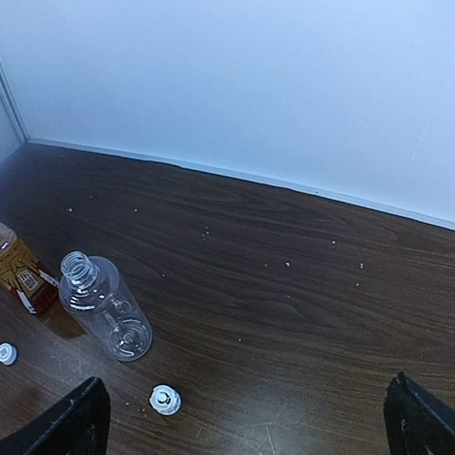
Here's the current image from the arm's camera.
Forward gap along the gripper's axis between gripper tips and the white bottle cap near (164, 400) in inches?
=> 6.1 inches.
Give the two-axis move, ignoring depth, that centers the gripper on the white bottle cap near (164, 400). (in inches)
=> Left: 3.5 inches, then down: 8.5 inches.
